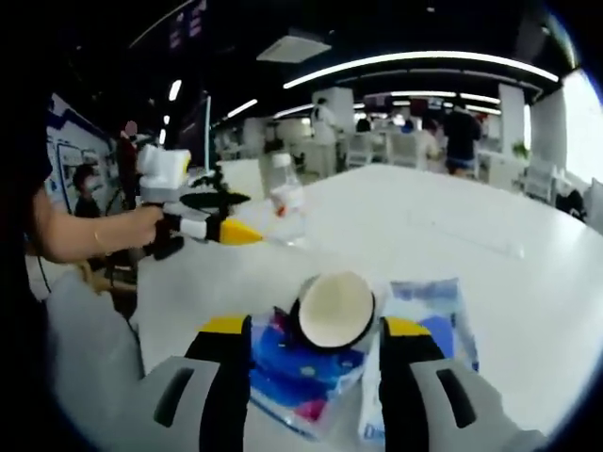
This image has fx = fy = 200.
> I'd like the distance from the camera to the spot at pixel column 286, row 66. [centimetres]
Looks like 320.1 centimetres.
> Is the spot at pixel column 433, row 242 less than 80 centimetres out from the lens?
yep
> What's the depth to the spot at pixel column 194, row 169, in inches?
About 22.2 inches from the camera.
